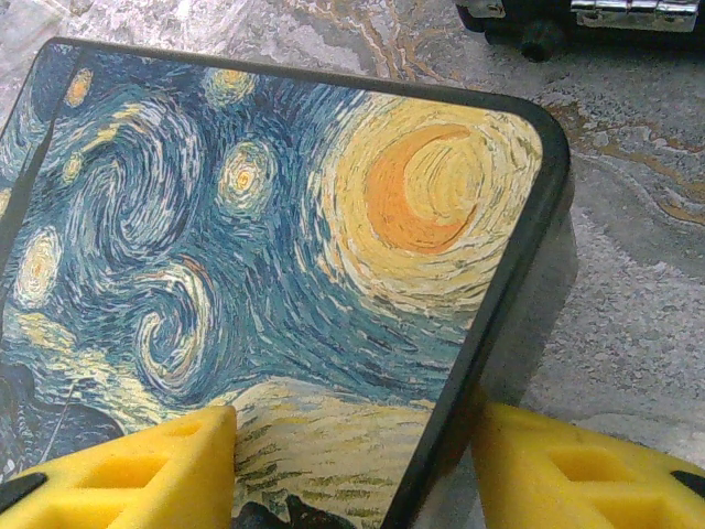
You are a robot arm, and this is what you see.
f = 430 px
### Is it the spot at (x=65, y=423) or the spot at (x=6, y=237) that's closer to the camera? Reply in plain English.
That would be the spot at (x=65, y=423).

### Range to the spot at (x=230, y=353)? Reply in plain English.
The spot at (x=230, y=353) sits about 10 centimetres away.

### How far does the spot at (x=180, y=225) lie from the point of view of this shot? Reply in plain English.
It's about 11 centimetres away.

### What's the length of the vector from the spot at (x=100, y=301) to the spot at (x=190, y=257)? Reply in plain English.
That's roughly 3 centimetres.

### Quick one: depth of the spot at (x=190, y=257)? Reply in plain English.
Looks like 11 centimetres.

